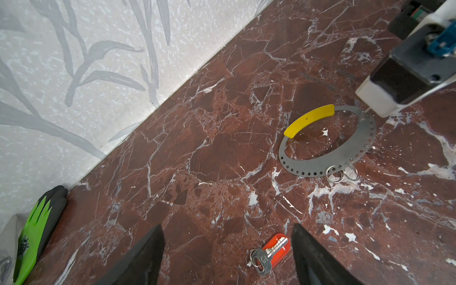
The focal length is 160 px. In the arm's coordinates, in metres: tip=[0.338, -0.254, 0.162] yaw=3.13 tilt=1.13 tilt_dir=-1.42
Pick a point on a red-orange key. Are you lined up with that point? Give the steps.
Red-orange key: at (266, 256)
Going straight down, the gripper lands at: (262, 252)
Error right in the picture ≈ 0.004 m
Error up in the picture ≈ -0.004 m
Picture right, in the arm's axes = (cos(yaw), sin(yaw)) = (cos(3.13), sin(3.13)) = (-1.000, 0.012)
Picture up, in the arm's axes = (-sin(yaw), cos(yaw)) = (-0.012, -1.000)
Move = error right × picture right + error up × picture up = 0.004 × (-1.000, 0.012) + (-0.004) × (-0.012, -1.000) = (-0.004, 0.004) m
Target = tip + move = (0.338, -0.254) + (-0.004, 0.004) = (0.334, -0.250) m
Length of the move = √((-0.004)² + 0.004²) = 0.006 m
Lined up (within 0.02 m)? 0.006 < 0.02, so yes
